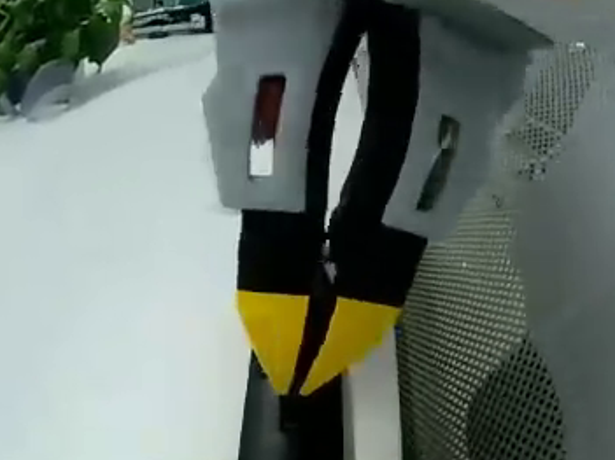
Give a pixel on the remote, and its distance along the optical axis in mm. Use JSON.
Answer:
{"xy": [288, 441], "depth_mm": 109}

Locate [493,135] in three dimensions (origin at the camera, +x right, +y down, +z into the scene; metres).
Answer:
(0.052, -0.028, 0.093)

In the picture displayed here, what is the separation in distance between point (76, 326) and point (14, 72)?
0.575 metres

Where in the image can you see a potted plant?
[56, 14]

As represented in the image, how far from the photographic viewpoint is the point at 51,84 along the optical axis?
43.9 centimetres

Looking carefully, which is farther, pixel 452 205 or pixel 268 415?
pixel 268 415

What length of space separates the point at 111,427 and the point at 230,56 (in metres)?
0.138

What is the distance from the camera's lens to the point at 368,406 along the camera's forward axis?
0.450 ft

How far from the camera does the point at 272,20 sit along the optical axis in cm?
7.6

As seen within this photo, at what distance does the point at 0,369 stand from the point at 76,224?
122 mm

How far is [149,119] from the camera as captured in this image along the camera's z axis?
1.313 ft

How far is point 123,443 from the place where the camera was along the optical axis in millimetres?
112

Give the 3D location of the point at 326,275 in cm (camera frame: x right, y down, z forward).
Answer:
(0.6, 1.3, 10.6)

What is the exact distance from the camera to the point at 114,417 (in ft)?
0.395

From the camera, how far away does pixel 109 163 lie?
303 mm

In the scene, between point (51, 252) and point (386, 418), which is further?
point (51, 252)

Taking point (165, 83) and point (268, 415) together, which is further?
point (165, 83)

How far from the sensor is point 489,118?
91 millimetres

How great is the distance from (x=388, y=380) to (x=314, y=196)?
3.80 inches
